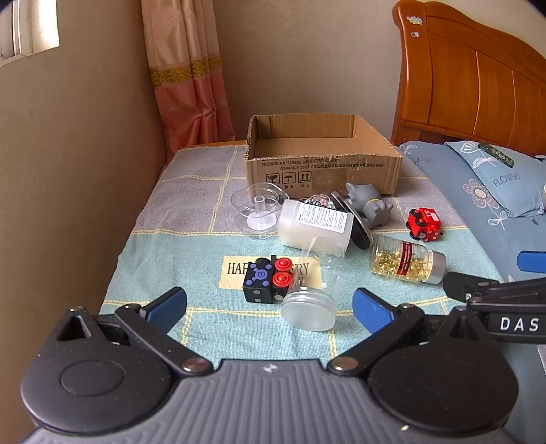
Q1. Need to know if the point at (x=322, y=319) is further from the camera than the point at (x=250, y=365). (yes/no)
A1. Yes.

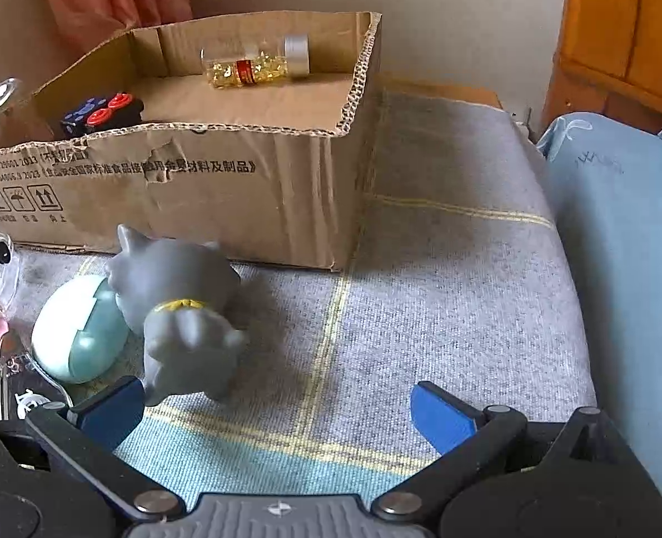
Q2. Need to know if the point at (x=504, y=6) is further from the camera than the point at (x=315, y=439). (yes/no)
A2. Yes.

